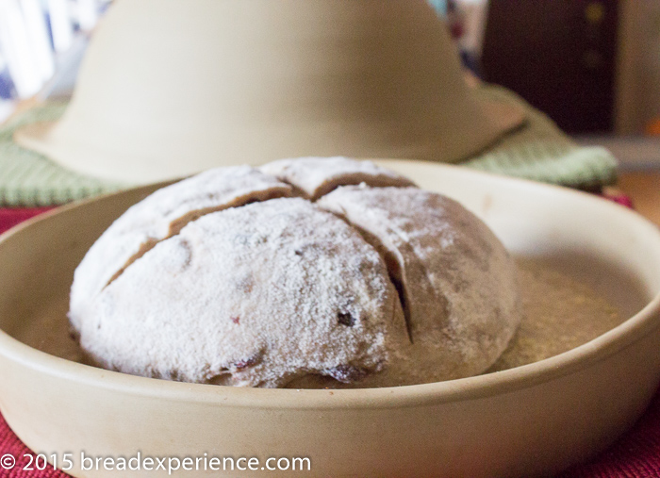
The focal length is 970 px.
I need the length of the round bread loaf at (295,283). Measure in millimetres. 195 mm.
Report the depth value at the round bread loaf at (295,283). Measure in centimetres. 41 cm.
